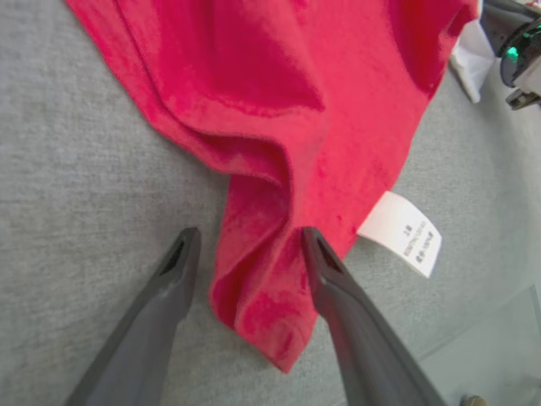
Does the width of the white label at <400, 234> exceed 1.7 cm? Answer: yes
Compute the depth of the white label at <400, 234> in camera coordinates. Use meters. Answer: 0.108 m
